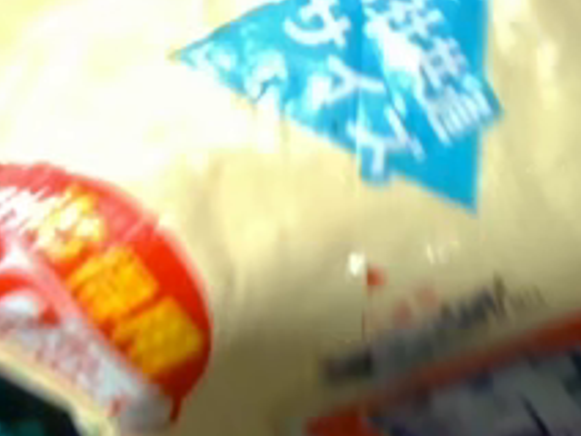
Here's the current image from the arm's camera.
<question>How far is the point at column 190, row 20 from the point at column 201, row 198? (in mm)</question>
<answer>18 millimetres</answer>
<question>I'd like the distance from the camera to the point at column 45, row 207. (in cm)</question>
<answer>9.5 centimetres</answer>
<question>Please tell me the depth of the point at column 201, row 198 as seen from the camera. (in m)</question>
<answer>0.094 metres</answer>
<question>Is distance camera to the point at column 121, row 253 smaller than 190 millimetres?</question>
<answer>Yes</answer>
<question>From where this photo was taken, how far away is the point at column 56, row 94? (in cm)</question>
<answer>9.3 centimetres</answer>
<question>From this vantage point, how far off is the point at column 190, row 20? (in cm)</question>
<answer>8.9 centimetres</answer>
